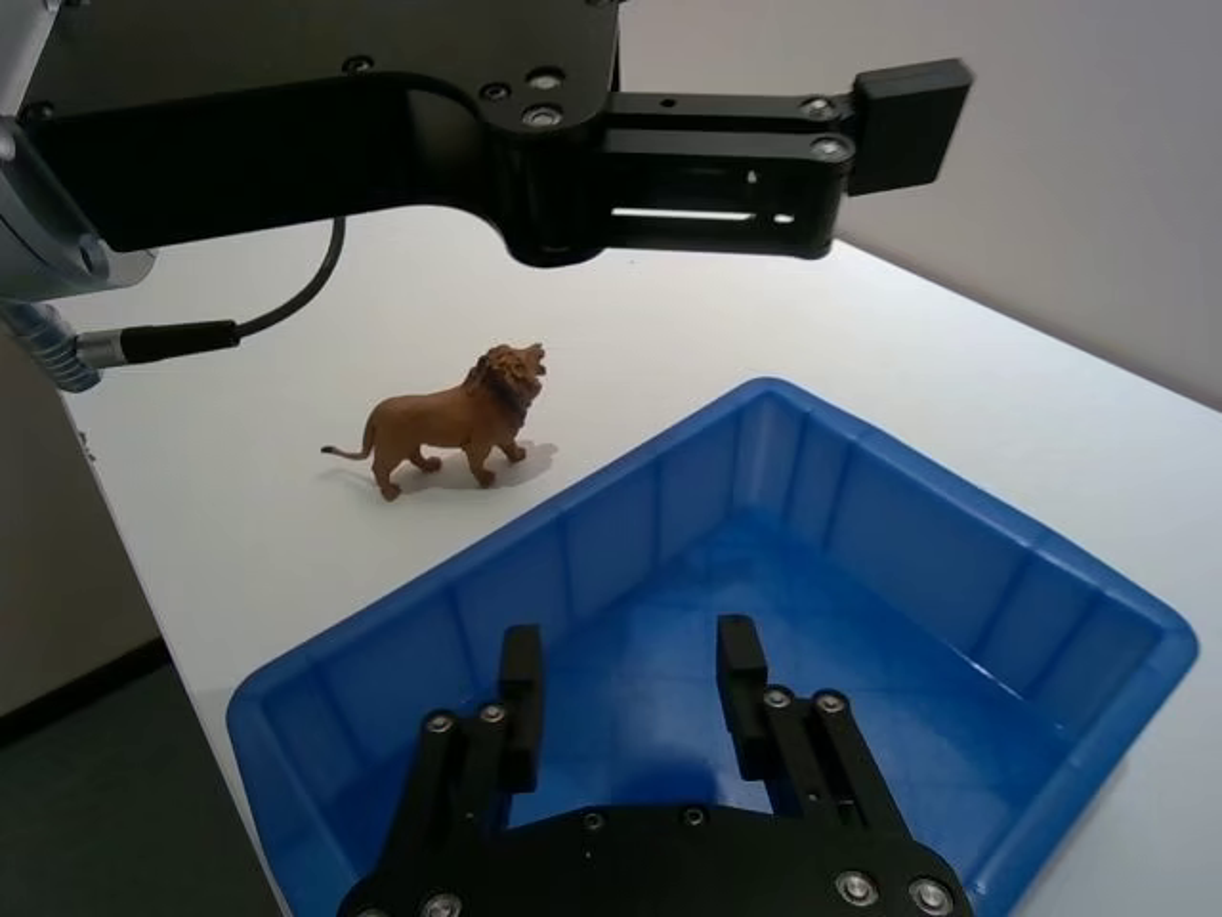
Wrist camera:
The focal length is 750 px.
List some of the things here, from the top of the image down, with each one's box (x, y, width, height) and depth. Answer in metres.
1. brown lion figurine: [321, 344, 225, 157]; 0.354 m
2. blue plastic bin: [227, 380, 970, 537]; 0.292 m

